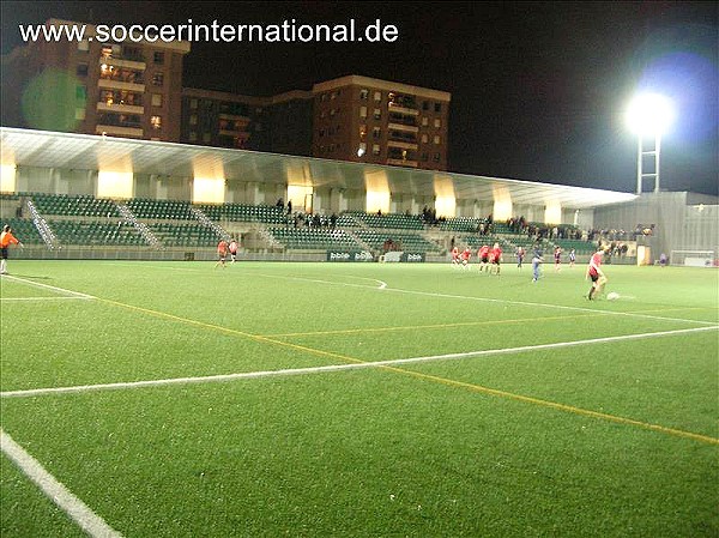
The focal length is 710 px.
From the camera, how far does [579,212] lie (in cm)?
7850

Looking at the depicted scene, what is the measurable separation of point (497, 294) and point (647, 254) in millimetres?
53199

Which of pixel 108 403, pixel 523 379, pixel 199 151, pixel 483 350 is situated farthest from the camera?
pixel 199 151

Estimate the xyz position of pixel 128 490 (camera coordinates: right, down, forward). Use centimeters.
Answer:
(-140, 135, 431)

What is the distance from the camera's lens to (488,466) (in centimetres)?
496

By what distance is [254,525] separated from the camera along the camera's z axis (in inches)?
154

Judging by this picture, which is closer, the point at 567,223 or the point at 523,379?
the point at 523,379

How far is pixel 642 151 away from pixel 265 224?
39.2m

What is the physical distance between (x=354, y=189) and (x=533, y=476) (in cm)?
6007

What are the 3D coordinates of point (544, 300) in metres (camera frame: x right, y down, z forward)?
(5.24, 0.88, 20.06)

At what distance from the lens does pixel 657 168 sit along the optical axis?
68062 millimetres

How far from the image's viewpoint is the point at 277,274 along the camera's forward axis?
1161 inches

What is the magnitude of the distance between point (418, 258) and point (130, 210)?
2164cm

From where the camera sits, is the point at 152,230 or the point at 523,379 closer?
the point at 523,379

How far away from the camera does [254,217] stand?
54.6 m

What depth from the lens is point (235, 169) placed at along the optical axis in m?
52.9

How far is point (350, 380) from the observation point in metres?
7.79

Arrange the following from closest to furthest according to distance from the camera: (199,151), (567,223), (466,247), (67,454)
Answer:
1. (67,454)
2. (199,151)
3. (466,247)
4. (567,223)

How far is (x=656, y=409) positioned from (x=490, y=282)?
21960 mm

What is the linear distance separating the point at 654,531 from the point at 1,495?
382 cm

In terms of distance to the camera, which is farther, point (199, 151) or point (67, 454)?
point (199, 151)

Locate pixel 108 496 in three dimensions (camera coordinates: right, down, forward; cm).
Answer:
(-149, 135, 421)

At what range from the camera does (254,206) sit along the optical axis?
56.7 m
